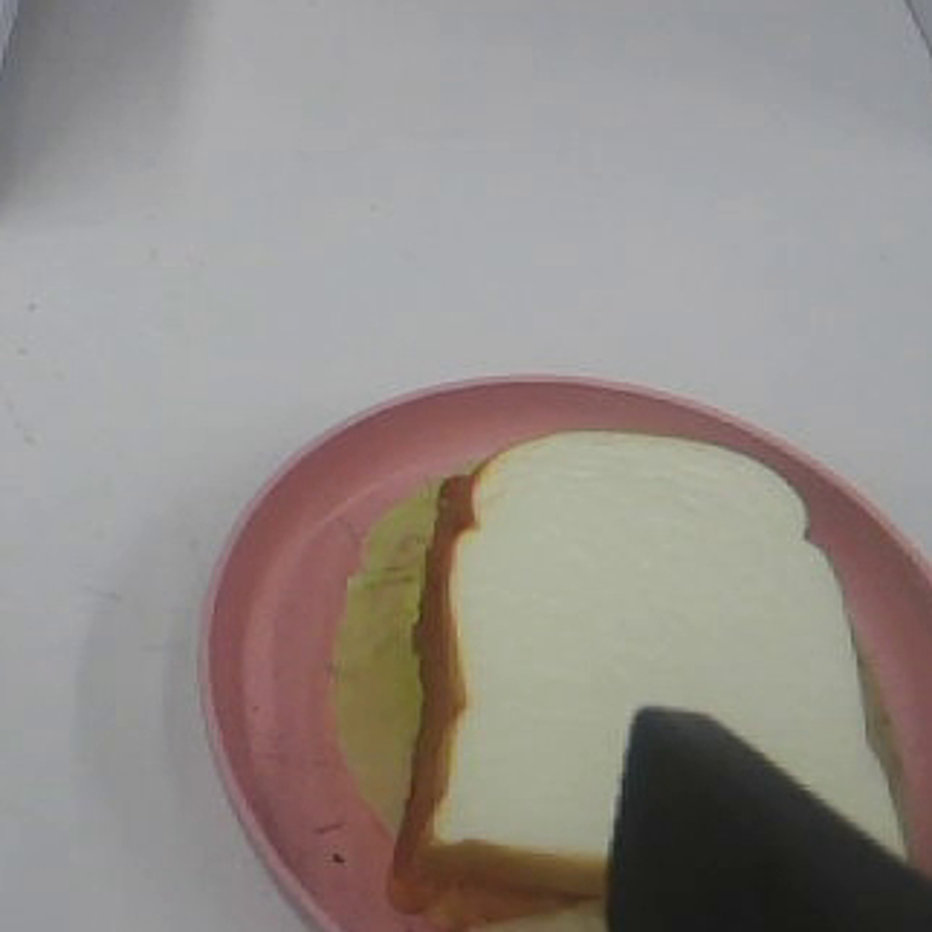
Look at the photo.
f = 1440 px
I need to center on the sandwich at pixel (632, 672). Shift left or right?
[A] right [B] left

[A]

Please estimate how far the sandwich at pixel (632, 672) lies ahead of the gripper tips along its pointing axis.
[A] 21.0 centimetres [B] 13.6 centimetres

[A]

